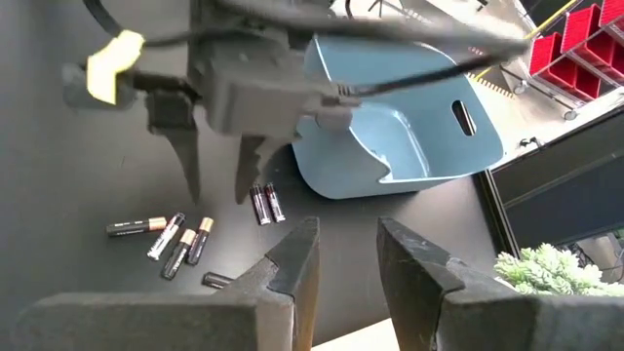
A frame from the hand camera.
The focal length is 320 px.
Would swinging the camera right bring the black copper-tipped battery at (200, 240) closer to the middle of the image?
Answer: no
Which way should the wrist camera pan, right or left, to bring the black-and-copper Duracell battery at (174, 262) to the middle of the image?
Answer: left
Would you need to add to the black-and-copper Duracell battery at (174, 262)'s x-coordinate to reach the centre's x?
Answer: yes
